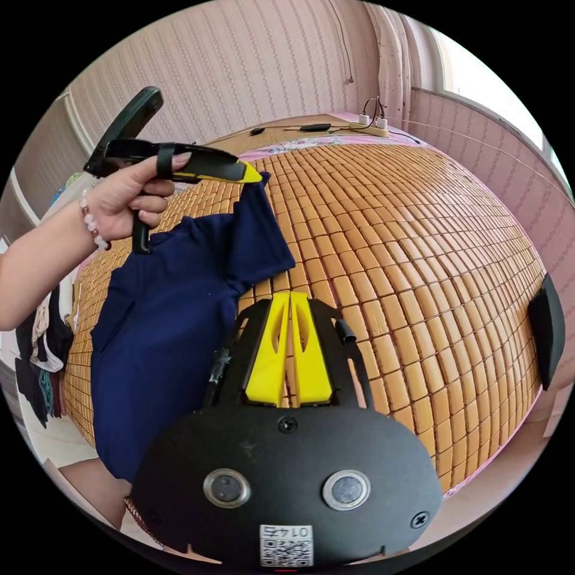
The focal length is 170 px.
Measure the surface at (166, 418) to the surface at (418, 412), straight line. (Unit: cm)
29.9
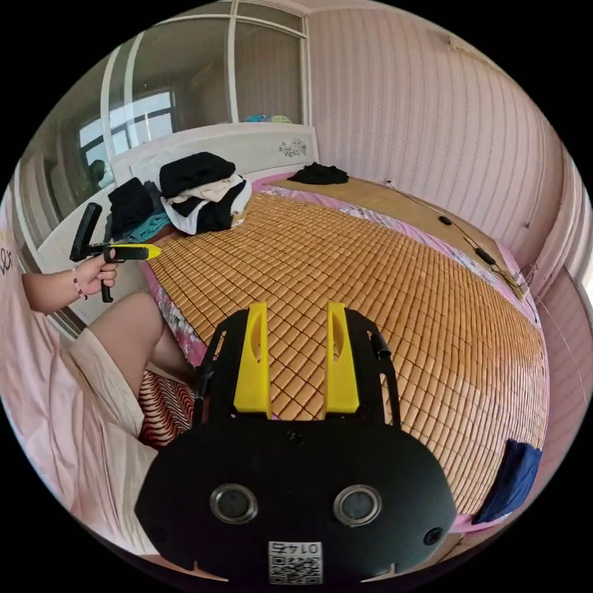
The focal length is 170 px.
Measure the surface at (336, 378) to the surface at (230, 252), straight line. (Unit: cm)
58.3
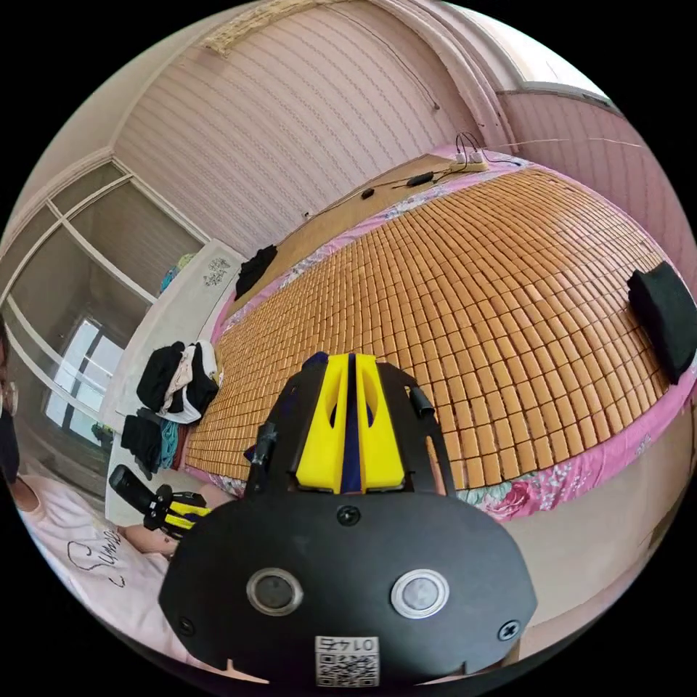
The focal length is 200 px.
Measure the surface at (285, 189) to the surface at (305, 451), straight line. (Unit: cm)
202.3
